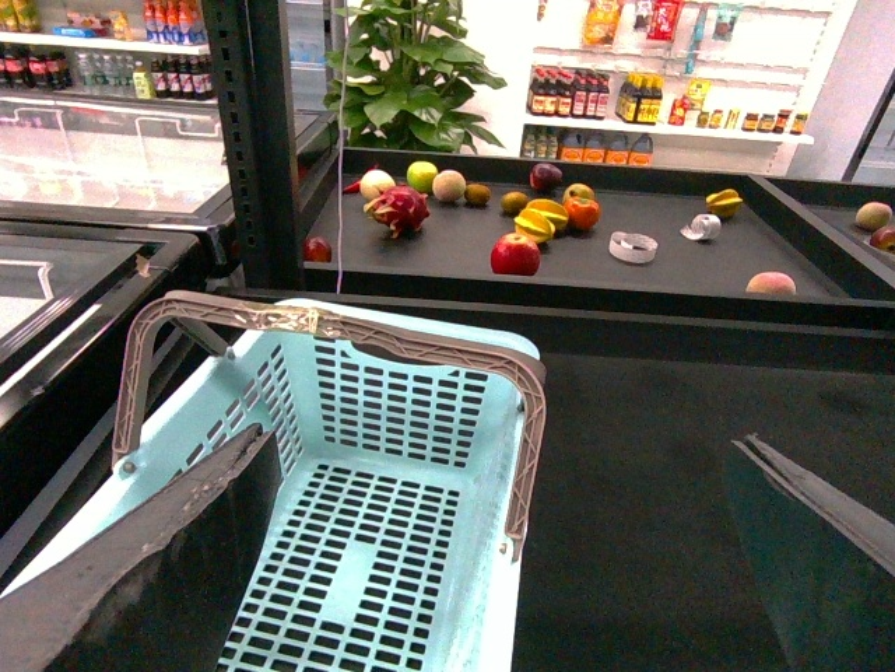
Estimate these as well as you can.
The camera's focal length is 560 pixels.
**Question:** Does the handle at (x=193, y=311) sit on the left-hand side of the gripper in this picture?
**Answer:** Yes

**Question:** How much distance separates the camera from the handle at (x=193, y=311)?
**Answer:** 37.5 cm

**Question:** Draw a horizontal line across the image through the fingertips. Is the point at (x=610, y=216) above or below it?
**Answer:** Above

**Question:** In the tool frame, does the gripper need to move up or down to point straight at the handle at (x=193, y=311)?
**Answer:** Down

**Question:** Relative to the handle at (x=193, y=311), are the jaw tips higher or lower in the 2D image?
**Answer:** Lower

